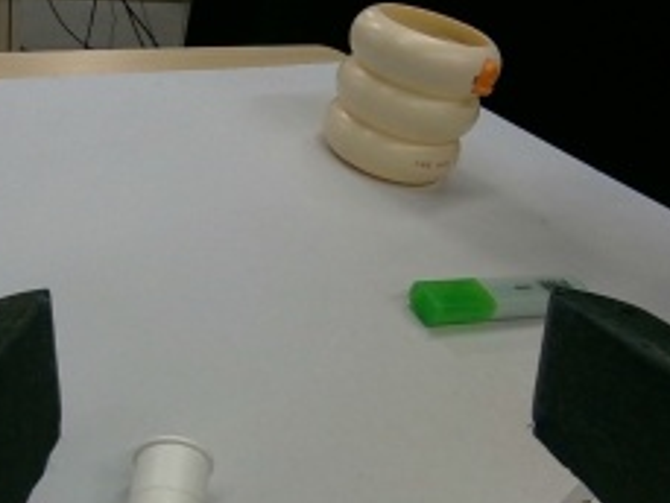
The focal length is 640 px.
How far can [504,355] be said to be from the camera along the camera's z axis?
1.090 feet

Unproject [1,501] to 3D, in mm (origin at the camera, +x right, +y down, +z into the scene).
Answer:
(-40, 30, 71)

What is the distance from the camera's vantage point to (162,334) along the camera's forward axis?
0.264 metres

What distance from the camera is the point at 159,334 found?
10.39 inches

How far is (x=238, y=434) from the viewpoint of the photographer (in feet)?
0.769

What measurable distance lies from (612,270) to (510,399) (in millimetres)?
184

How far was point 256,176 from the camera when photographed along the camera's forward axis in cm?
40.8

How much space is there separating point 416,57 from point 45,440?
0.366 m

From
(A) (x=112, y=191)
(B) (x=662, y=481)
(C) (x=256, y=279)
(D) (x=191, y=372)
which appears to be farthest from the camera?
(A) (x=112, y=191)

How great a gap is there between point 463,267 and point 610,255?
0.135 meters

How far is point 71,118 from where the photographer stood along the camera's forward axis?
1.310ft

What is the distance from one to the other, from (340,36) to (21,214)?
1063 millimetres

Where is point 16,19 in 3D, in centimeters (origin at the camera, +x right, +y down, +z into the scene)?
(-83.8, -61.5, 159.5)

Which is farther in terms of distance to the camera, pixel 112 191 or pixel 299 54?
pixel 299 54

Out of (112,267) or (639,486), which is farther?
(112,267)

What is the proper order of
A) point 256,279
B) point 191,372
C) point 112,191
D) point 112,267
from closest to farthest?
point 191,372
point 112,267
point 256,279
point 112,191

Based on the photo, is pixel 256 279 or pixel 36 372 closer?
pixel 36 372

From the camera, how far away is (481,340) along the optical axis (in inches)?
13.20

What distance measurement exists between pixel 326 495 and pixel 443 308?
0.129 metres

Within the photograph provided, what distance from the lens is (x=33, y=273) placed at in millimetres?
269

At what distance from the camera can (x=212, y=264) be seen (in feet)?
1.040

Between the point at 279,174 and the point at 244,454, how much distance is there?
0.752 feet

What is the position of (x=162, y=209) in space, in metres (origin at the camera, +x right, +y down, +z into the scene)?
(-0.096, -0.024, 0.345)
